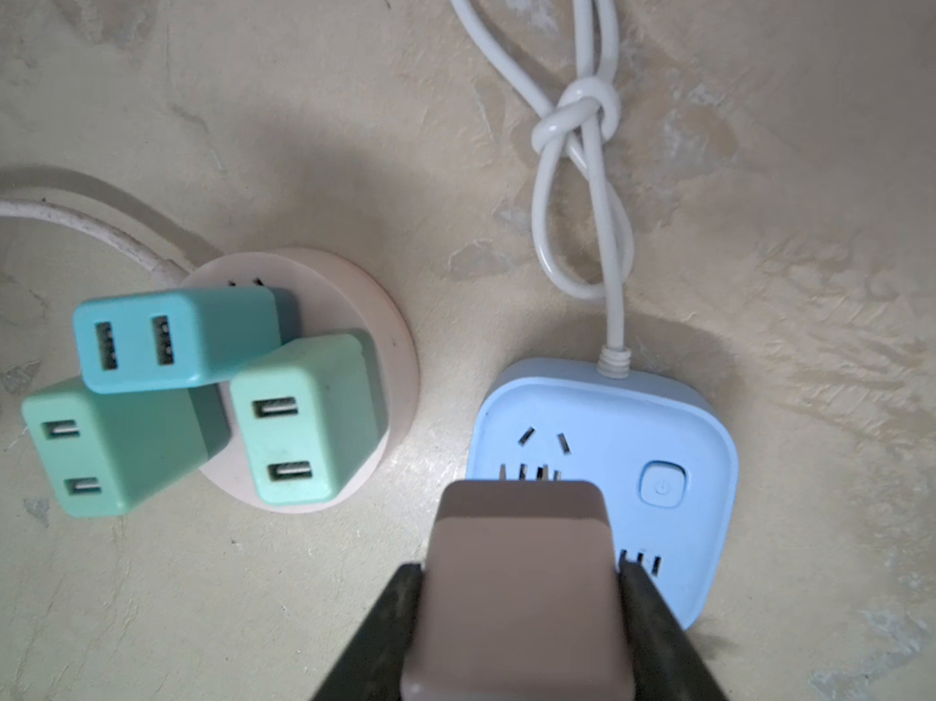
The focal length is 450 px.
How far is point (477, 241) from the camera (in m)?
0.180
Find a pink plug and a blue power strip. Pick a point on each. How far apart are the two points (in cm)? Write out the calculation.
Pink plug: pixel (516, 637), depth ≈ 7.9 cm
Blue power strip: pixel (681, 432), depth ≈ 15.6 cm
Gap in the image plane ≈ 6.1 cm
Depth gap = 15.6 − 7.9 = 7.7 cm
Distance = √(gap in the image plane² + depth gap²) = √(6.1² + 7.7²) = 9.8 cm
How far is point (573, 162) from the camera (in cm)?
16.9
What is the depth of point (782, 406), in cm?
17.9
